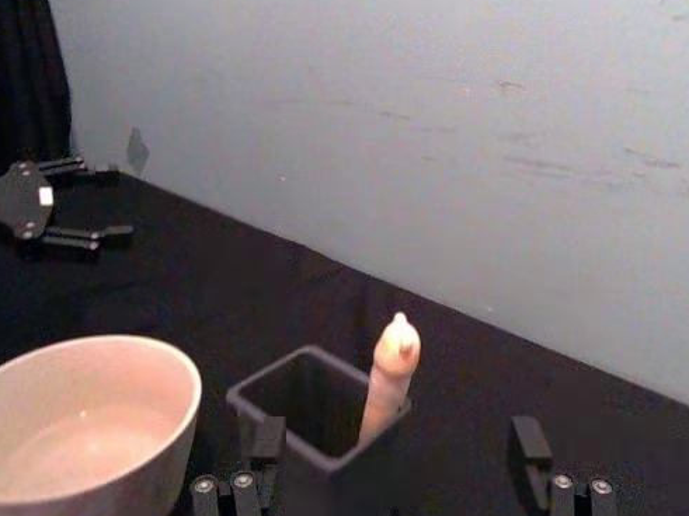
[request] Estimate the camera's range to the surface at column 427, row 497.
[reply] 35.0 cm.
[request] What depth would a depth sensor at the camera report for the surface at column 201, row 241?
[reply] 68.1 cm.
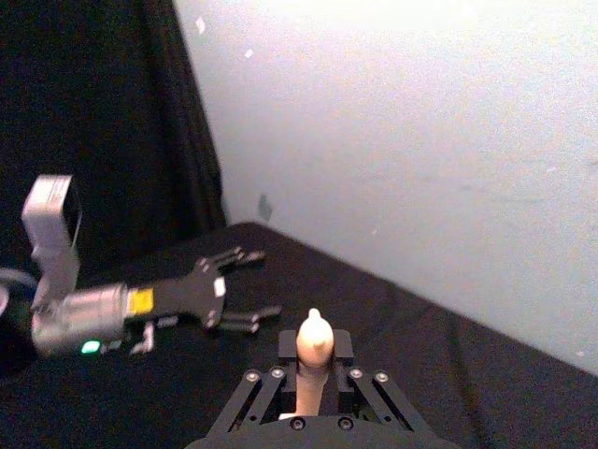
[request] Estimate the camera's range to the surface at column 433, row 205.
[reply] 47.4 cm.
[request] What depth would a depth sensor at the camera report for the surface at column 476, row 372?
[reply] 39.6 cm.
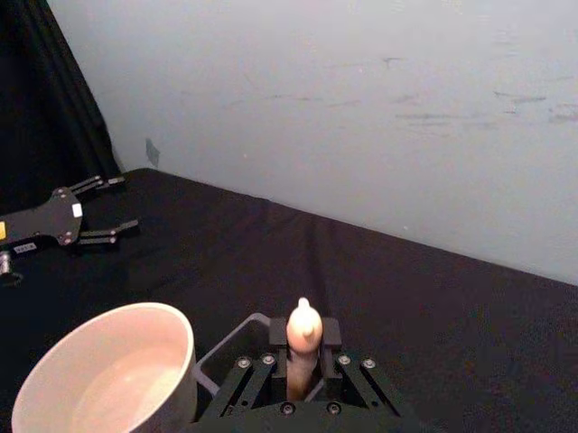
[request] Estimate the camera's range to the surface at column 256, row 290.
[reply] 42.7 cm.
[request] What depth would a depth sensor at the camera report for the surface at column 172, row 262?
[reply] 50.7 cm.
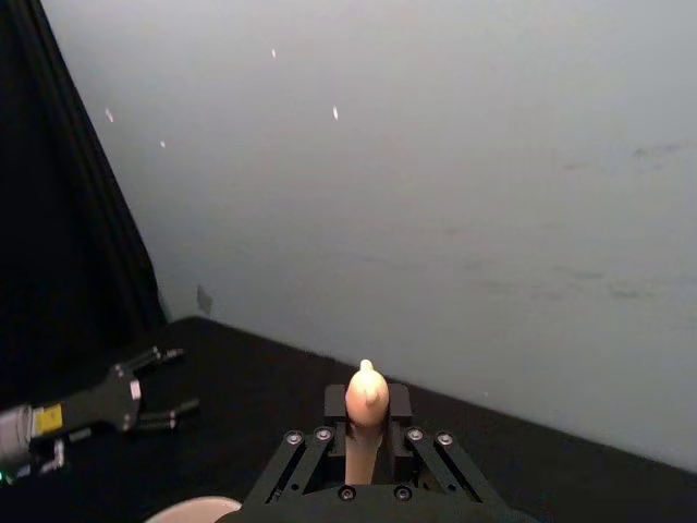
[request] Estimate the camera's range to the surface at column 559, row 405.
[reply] 44.5 cm.
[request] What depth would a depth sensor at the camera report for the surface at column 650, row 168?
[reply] 31.8 cm.
